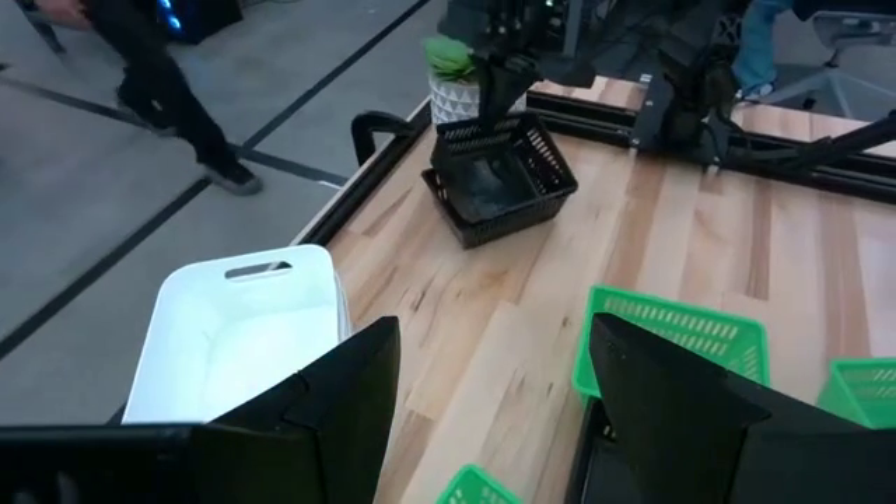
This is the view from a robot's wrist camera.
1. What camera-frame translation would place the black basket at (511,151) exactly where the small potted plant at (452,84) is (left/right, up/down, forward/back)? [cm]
7.7 to the left; 7.8 up; 2.7 back
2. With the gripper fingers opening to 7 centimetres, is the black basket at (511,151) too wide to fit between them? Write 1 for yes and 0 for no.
1
